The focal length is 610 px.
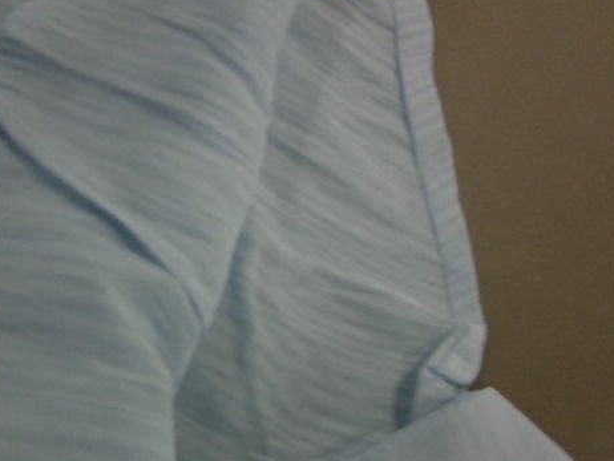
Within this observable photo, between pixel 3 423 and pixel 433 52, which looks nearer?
pixel 3 423

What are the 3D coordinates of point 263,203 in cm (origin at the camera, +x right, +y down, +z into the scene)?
(-1.3, -0.8, 19.1)

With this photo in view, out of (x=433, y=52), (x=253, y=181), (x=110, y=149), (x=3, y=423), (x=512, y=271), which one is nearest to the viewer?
(x=3, y=423)

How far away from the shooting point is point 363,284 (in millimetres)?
193

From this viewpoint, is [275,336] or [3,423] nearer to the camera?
[3,423]

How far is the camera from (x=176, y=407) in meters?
0.160

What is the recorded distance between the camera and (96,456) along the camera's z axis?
0.137m

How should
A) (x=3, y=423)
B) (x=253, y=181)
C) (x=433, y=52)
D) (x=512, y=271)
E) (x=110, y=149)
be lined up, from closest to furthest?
(x=3, y=423) → (x=110, y=149) → (x=253, y=181) → (x=512, y=271) → (x=433, y=52)

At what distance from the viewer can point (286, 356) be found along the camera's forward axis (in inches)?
6.92

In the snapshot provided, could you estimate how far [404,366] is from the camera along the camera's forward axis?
19.0 cm

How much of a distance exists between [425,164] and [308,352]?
0.084 meters

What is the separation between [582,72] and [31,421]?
25.3 cm

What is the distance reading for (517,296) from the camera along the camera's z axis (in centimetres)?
21.8

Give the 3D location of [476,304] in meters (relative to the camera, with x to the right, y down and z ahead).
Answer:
(0.057, 0.025, 0.209)

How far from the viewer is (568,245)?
0.235 metres

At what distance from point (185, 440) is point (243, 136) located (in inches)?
3.49

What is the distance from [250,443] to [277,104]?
0.109 metres

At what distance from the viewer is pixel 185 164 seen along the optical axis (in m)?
0.170

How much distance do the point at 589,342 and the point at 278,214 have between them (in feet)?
0.401

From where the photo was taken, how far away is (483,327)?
20.7 cm

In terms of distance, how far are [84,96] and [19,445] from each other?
3.70 inches

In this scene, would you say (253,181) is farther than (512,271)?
No

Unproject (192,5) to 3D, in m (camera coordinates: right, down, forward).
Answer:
(-0.036, -0.070, 0.194)
